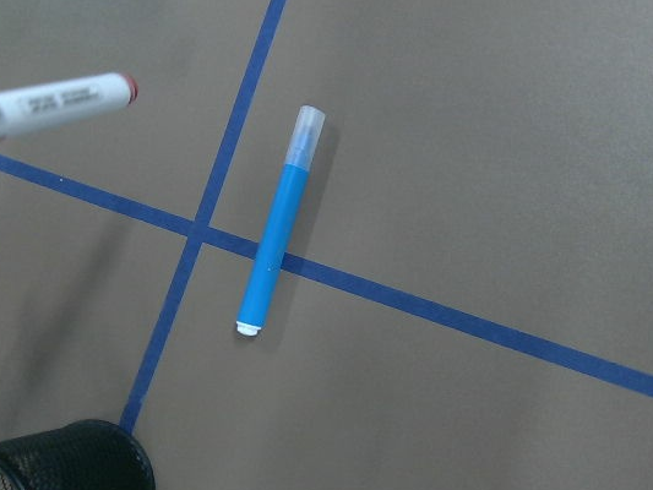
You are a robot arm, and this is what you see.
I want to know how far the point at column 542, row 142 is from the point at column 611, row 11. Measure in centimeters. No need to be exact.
They're about 8 centimeters apart.
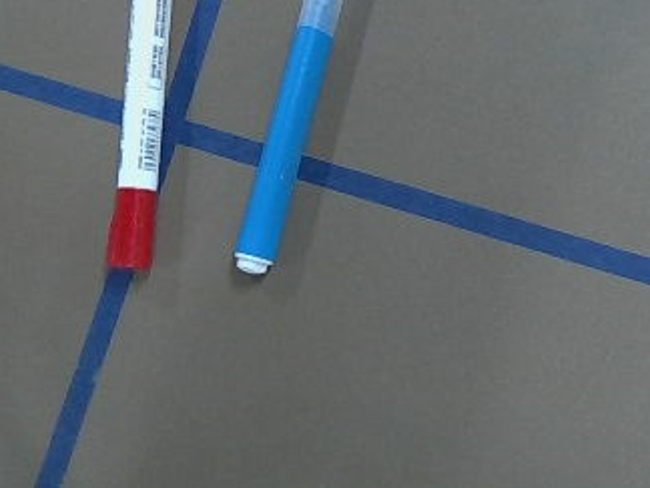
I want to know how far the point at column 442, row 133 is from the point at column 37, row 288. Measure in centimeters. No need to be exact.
They're about 18 centimeters apart.
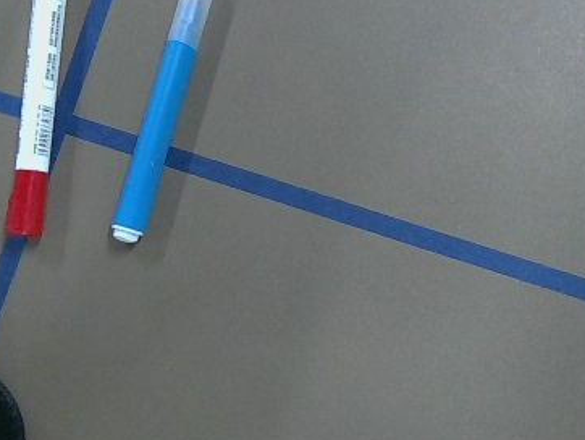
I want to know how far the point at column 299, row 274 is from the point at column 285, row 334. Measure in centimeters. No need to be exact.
They're about 3 centimeters apart.
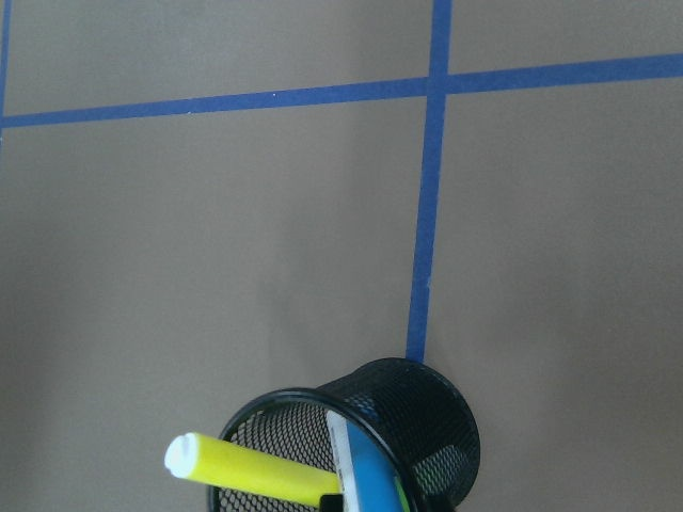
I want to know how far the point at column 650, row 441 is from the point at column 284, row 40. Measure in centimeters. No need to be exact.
They're about 28 centimeters apart.
